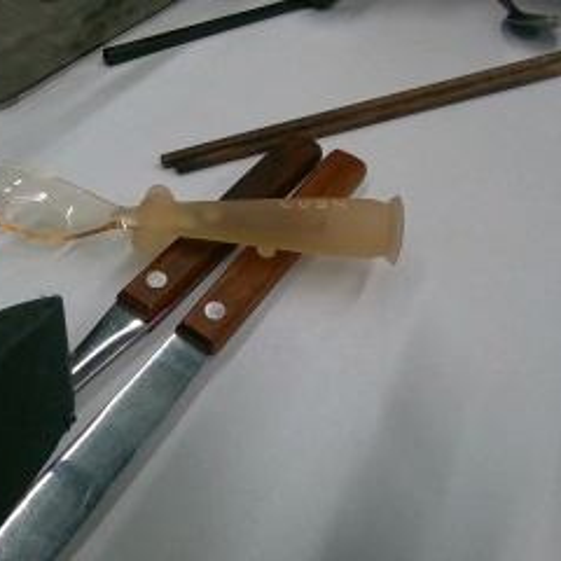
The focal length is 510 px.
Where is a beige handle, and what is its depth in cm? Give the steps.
Pixel: (326, 227)
Opposite edges: (137, 219), (403, 229)
Size in the image = √((403 - 137)² + (229 - 219)²) = 266 px
Actual size ≈ 7.8 cm
Distance = focal length · actual size / size in the image = 510 · 7.8 / 266 = 15.0 cm
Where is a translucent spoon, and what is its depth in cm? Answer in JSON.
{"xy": [24, 199], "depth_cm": 15.2}
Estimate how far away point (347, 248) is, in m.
0.15
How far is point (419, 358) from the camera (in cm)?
15.0
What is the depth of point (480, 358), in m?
0.15
